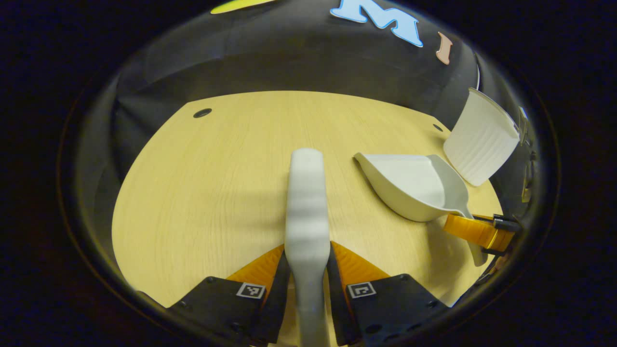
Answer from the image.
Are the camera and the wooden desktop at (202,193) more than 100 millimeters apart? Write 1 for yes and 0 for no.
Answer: 1
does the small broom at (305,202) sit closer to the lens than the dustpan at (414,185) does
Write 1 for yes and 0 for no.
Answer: 1
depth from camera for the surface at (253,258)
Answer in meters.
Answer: 0.156 meters.
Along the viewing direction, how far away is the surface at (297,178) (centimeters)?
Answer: 14.5 centimeters.
